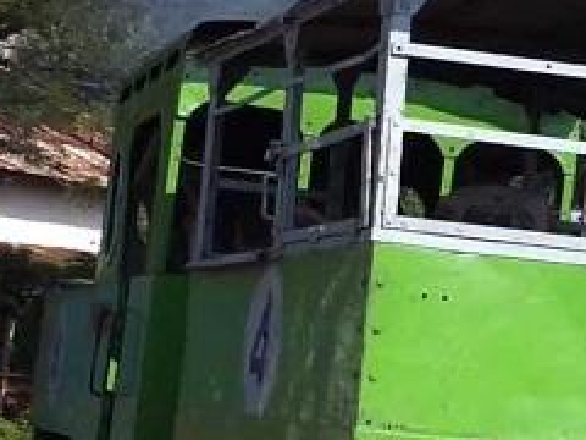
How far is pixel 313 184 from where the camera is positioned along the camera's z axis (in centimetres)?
721

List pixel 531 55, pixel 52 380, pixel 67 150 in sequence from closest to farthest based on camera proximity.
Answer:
pixel 531 55 < pixel 52 380 < pixel 67 150

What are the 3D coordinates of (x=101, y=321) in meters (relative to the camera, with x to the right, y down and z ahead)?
(-0.98, 0.52, 9.13)

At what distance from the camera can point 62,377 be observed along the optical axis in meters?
10.3

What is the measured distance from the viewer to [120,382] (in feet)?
27.5

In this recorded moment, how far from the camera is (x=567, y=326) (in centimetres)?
552

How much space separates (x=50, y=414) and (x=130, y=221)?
1859 mm

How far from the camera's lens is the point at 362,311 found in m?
5.43

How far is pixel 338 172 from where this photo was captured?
675 centimetres

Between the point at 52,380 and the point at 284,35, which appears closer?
the point at 284,35

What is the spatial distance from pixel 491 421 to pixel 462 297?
1.32 feet

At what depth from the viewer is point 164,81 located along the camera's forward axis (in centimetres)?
869

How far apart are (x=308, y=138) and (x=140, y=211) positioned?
2435 millimetres

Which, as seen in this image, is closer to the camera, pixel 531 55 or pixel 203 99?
pixel 531 55

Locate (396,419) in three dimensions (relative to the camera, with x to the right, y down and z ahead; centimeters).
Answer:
(32, 61, 535)

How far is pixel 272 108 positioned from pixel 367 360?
2.78m

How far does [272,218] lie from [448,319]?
142 cm

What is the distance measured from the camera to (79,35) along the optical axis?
56.6ft

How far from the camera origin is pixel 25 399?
20.2 metres

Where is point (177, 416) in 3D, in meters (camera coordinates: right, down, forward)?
(-0.50, 0.85, 7.60)

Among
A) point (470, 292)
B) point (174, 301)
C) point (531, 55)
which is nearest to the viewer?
point (470, 292)

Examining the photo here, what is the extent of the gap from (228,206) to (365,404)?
8.98ft

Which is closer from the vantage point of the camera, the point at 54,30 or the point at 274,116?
the point at 274,116
